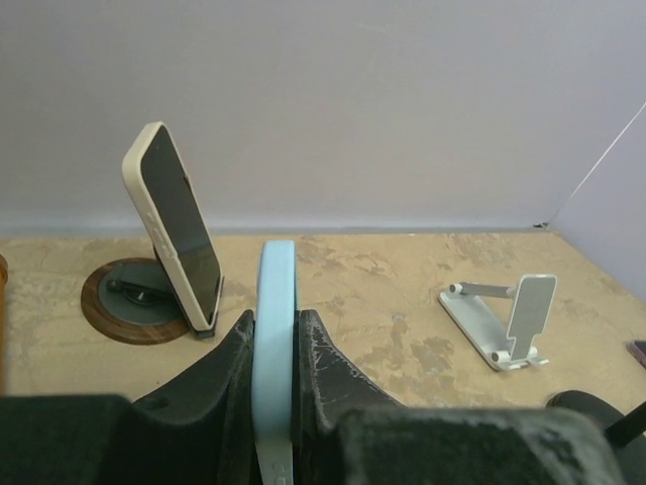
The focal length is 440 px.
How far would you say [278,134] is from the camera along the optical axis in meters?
0.450

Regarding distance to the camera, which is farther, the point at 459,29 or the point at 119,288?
the point at 459,29

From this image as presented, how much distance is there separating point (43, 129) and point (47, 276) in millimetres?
117

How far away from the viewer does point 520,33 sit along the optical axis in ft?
1.691

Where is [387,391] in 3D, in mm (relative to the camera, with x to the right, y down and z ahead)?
(55, 129, 376)

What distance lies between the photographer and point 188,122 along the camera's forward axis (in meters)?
0.393

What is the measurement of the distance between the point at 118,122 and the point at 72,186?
0.077m

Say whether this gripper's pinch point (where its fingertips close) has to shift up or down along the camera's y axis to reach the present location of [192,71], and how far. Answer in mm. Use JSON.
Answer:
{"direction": "up", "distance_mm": 171}

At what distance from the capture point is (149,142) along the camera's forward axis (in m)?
0.271

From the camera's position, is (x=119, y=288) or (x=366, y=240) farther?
(x=366, y=240)

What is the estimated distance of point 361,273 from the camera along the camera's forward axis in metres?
0.506

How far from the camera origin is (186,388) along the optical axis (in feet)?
0.275

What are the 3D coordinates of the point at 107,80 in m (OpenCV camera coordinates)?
(-0.171, -0.128, 0.337)

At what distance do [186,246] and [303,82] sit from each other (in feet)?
0.693

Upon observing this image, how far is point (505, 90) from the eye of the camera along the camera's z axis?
57.3cm

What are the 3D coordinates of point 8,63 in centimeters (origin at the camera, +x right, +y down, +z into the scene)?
(-22.3, -12.7, 29.7)

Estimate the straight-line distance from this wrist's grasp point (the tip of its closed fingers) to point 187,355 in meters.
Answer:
0.211

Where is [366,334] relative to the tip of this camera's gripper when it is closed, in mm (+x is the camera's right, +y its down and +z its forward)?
(55, 64, 276)

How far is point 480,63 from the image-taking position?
20.41 inches

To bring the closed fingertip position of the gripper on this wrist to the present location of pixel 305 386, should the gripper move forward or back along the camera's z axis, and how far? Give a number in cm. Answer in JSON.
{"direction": "back", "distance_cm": 6.2}

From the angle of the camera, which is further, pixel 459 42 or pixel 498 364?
pixel 459 42

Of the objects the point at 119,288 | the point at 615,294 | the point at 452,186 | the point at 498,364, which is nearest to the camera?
the point at 119,288

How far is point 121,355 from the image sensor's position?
0.306 m

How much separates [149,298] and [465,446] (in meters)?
0.342

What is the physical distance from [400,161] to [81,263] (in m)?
0.391

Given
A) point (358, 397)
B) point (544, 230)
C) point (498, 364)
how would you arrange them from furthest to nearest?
point (544, 230) > point (498, 364) > point (358, 397)

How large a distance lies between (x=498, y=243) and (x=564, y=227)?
0.283 metres
